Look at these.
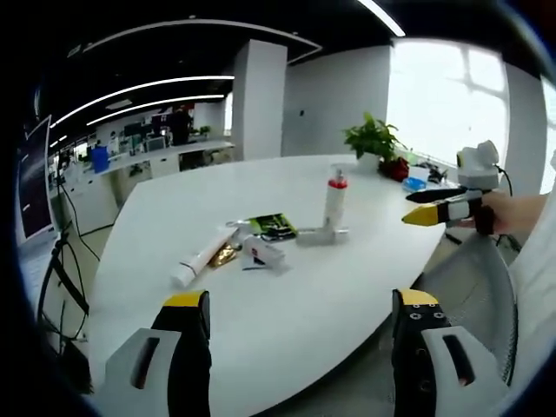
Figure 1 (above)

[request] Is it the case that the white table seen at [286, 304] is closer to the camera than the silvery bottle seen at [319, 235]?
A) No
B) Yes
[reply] B
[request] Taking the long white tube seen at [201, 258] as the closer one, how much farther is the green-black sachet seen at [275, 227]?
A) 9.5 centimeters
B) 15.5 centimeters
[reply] B
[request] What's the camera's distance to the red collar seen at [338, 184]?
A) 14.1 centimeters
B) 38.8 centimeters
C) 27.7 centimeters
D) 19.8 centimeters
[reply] B
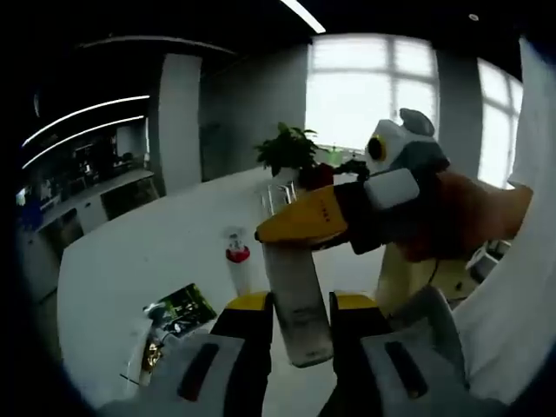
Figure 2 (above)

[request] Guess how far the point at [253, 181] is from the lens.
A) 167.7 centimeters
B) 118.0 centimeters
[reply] B
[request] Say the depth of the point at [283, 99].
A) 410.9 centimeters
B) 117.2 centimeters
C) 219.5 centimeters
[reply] C
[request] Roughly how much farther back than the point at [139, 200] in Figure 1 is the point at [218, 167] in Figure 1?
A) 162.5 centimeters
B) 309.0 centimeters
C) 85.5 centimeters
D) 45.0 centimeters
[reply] D
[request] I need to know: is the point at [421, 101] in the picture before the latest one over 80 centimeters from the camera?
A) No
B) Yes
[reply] B
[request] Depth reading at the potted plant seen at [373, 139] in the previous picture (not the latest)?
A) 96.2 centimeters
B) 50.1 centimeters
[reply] A
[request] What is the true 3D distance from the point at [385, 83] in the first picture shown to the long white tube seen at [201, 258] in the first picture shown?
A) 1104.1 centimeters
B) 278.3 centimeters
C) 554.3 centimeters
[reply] B
